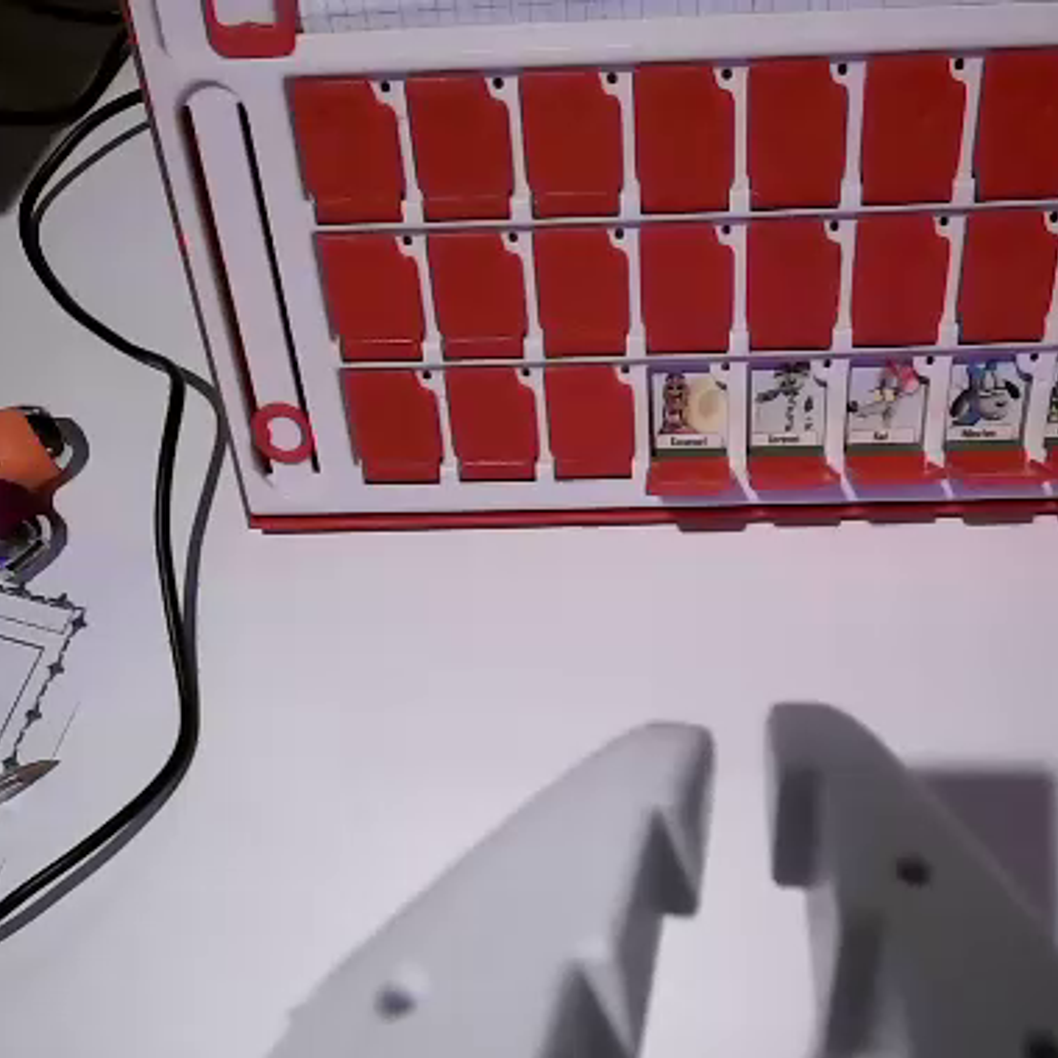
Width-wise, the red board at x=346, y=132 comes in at 2.7 cm.
